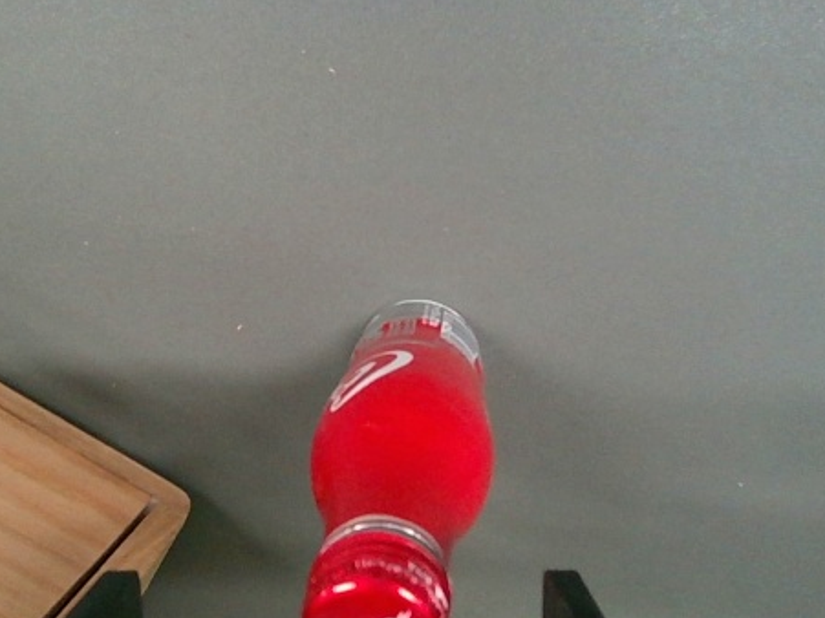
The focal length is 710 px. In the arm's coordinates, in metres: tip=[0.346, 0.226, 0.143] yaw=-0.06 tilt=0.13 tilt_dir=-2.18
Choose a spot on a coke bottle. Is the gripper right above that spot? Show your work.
Coke bottle: at (403, 434)
Spot straight below the gripper: (333, 586)
Offset right in the image ≈ 0.015 m
Offset up in the image ≈ 0.023 m
Image right, in the arm's axes = (cos(yaw), sin(yaw)) = (cos(-0.06), sin(-0.06)) = (0.998, -0.060)
Image up, in the arm's axes = (-sin(yaw), cos(yaw)) = (0.060, 0.998)
Move = offset right × image right + offset up × image up = 0.015 × (0.998, -0.060) + 0.023 × (0.060, 0.998) = (0.016, 0.022) m
New position = tip + move = (0.346, 0.226) + (0.016, 0.022) = (0.362, 0.248) m
Length of the move = √(0.016² + 0.022²) = 0.027 m
Lined up (within 0.02 m)? 0.027 ≥ 0.02, so no
